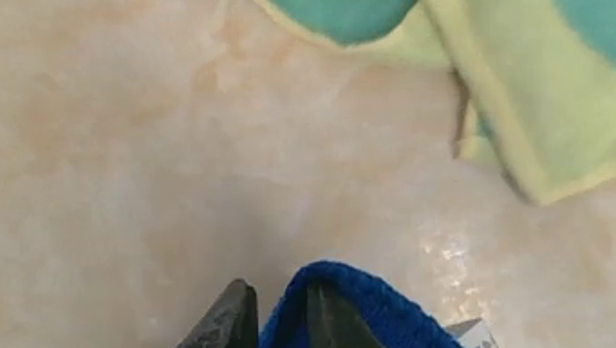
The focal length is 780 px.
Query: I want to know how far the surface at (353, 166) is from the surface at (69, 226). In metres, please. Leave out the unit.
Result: 0.144
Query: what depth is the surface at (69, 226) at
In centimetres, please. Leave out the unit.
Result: 38.8
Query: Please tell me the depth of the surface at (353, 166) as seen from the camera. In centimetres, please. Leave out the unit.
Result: 39.0
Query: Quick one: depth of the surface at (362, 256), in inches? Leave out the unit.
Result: 15.3
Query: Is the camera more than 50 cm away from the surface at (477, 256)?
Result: No
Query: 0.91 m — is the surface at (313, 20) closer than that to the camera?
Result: Yes
